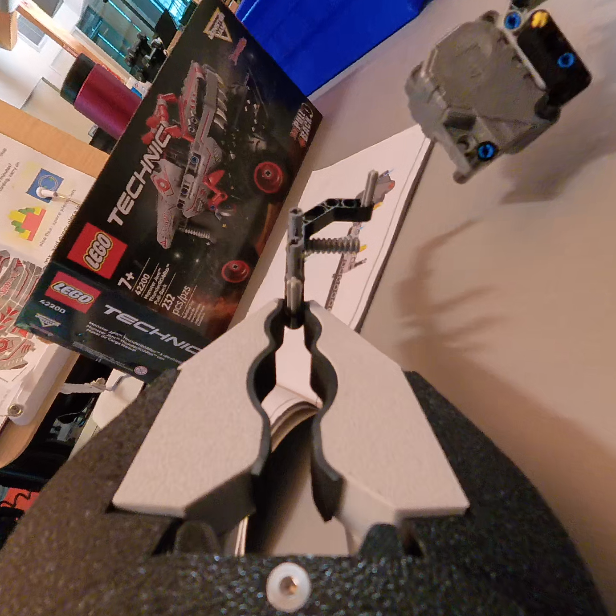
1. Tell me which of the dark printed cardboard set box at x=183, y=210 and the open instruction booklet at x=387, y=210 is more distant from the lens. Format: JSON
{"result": "dark printed cardboard set box"}
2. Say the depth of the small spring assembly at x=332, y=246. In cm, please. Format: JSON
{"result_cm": 17}
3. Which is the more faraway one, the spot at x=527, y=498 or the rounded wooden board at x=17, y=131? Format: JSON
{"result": "rounded wooden board at x=17, y=131"}
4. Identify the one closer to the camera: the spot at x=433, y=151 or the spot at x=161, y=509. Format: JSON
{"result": "spot at x=161, y=509"}
